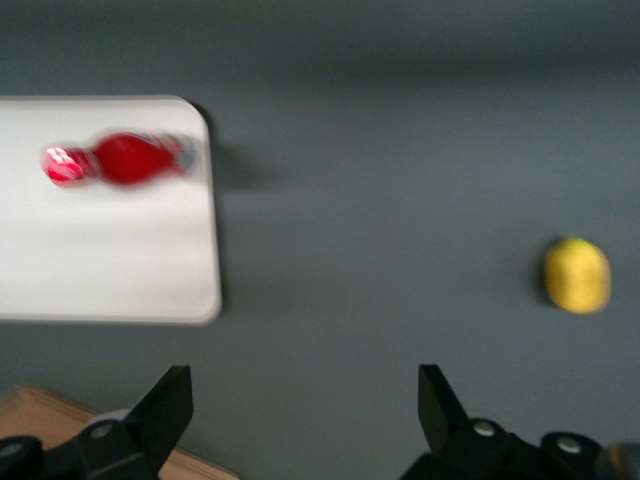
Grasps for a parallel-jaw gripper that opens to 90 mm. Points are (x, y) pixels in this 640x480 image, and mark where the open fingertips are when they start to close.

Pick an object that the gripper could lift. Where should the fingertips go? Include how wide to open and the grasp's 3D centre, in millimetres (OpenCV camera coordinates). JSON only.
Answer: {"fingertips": [[531, 275], [607, 266]], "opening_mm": 86, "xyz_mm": [281, 35, 440]}

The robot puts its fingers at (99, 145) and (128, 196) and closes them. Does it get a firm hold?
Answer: No

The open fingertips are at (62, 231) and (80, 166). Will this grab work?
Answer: No

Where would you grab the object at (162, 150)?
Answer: [[93, 130], [108, 193]]

